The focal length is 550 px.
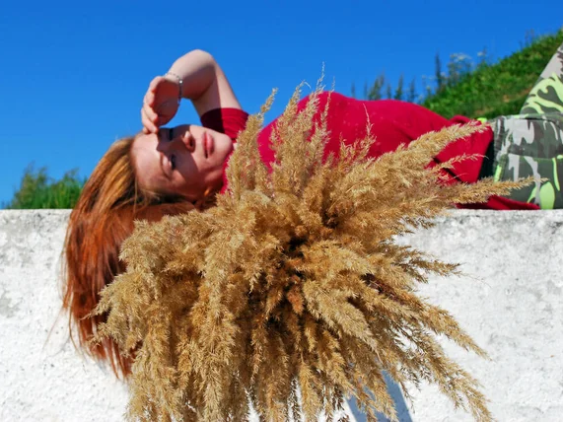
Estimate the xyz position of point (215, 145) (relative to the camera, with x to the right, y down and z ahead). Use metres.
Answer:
(-0.26, -0.26, 2.16)

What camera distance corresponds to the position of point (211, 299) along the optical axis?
1.14 meters

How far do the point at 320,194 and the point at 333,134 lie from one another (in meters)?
0.89

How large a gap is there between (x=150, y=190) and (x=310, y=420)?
3.91ft

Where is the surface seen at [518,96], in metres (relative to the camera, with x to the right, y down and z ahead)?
(2.74, -1.33, 6.36)

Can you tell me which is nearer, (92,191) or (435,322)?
(435,322)

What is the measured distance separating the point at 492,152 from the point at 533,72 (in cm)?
501

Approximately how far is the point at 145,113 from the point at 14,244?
76cm

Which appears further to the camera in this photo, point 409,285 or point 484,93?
point 484,93

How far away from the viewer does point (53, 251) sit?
210cm

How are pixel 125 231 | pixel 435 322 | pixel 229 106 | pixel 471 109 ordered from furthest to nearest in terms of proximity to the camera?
pixel 471 109
pixel 229 106
pixel 125 231
pixel 435 322

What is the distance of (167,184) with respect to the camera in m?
2.13

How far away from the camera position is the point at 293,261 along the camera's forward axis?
125cm

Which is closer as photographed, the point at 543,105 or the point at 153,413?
the point at 153,413

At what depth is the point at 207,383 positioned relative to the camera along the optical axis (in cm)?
118

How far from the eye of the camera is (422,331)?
125 centimetres

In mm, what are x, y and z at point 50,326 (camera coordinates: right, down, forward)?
(-877, 440, 2070)

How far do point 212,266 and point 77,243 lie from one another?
1.02 metres

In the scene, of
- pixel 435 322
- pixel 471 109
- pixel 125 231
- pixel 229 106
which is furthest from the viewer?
pixel 471 109

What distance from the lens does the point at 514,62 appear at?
23.6 ft

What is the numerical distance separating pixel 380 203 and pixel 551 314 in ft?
3.55

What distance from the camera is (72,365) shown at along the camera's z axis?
6.72ft

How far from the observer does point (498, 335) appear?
1983 millimetres
